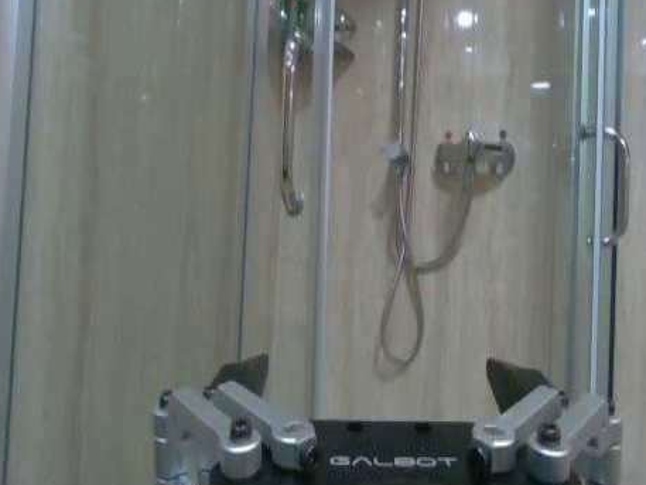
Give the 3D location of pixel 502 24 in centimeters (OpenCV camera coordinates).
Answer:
(40.0, -36.3, 97.8)

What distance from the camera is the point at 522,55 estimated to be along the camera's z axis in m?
0.965

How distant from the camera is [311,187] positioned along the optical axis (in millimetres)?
579

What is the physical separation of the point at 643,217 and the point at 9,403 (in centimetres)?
105.9

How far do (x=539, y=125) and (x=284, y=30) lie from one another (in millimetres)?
634

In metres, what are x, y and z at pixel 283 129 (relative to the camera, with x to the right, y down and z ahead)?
(-0.047, -0.105, 0.571)

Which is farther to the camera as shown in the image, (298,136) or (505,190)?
(505,190)

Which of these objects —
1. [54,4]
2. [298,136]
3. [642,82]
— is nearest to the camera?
[54,4]

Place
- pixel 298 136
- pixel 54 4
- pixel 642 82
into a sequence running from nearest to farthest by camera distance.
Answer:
1. pixel 54 4
2. pixel 298 136
3. pixel 642 82

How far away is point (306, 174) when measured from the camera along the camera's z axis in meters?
0.577

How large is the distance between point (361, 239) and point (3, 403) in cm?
74.5

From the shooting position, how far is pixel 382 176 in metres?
1.038

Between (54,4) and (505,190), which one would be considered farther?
(505,190)

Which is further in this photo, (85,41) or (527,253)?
(527,253)

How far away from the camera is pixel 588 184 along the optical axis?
70.6cm

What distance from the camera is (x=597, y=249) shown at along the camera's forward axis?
69.1 centimetres

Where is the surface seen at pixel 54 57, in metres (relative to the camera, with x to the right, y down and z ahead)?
(-0.229, -0.119, 0.404)

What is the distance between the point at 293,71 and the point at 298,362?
27.6 centimetres

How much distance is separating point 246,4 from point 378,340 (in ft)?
2.128

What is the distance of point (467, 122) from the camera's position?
99.5 cm

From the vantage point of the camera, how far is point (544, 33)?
94.3 centimetres

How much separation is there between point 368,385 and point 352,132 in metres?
0.437

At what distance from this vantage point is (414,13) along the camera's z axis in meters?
1.025
